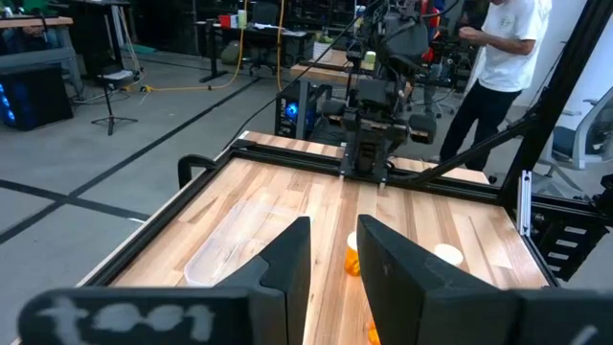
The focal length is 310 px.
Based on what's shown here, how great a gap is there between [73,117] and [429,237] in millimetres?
3667

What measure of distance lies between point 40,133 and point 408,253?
3.60 metres

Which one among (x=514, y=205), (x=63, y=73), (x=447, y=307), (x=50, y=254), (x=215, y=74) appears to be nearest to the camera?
(x=447, y=307)

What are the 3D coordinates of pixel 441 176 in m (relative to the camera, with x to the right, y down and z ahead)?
(0.358, 0.004, 0.837)

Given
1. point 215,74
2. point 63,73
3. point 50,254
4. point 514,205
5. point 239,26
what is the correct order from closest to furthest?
point 514,205 → point 50,254 → point 63,73 → point 239,26 → point 215,74

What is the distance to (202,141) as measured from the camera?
2910mm

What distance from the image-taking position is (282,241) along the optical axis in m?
0.08

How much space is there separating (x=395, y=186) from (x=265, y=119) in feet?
9.35

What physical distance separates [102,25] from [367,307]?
14.523 feet

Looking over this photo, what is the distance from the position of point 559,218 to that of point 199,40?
5546 mm

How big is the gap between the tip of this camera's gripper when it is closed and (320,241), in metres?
0.51

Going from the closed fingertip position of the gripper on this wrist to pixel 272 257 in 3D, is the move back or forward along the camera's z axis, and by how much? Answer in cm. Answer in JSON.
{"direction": "back", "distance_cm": 3.5}

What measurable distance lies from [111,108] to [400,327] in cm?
405.7

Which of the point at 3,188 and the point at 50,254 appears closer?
the point at 50,254

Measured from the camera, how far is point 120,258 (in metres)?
0.50

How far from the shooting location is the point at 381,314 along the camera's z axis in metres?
0.08

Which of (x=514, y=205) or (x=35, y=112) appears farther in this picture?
(x=35, y=112)

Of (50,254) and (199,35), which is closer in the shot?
(50,254)

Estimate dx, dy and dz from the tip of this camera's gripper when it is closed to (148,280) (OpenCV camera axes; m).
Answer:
(-0.263, 0.147, 0.379)

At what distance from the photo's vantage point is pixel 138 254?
530mm

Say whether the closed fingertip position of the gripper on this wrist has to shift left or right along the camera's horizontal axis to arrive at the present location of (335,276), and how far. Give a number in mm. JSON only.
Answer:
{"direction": "right", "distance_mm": 36}

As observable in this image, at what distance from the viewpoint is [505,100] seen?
192.8cm

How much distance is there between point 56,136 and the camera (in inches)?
106.85

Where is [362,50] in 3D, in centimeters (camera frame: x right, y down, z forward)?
(31.4, -73.1, 180.7)

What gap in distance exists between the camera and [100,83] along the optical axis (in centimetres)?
355.1

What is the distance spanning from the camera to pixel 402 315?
0.231ft

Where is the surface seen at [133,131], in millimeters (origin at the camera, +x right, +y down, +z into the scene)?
(-1673, -417, 2945)
